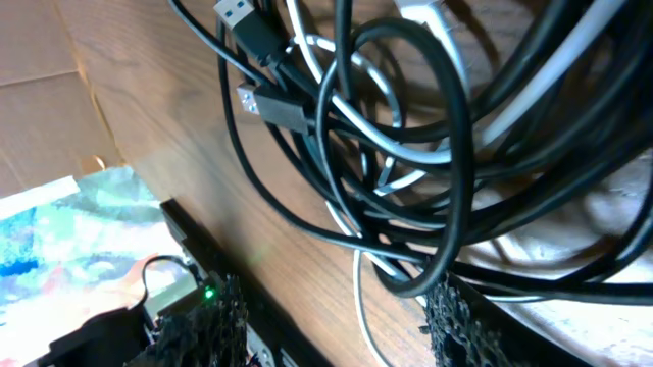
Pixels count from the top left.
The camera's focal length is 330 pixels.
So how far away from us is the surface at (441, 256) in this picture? 7.5 centimetres
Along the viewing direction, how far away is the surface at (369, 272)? 17.0 centimetres
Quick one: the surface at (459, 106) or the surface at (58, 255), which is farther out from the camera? the surface at (58, 255)
